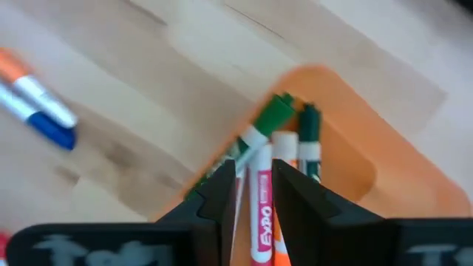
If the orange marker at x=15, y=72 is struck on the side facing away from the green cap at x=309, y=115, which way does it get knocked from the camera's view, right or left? Right
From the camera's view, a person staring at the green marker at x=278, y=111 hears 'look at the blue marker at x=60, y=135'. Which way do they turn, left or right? Left
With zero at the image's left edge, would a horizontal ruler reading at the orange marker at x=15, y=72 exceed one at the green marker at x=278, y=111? No
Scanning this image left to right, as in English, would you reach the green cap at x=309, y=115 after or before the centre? After
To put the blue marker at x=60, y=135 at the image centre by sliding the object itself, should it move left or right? Right
